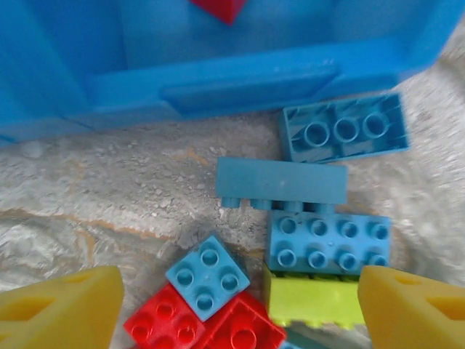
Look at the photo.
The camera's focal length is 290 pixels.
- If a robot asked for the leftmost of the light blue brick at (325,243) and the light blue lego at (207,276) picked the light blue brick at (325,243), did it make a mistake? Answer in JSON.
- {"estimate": "yes"}
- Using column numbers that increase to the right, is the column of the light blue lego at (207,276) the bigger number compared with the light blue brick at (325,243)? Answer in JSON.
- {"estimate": "no"}
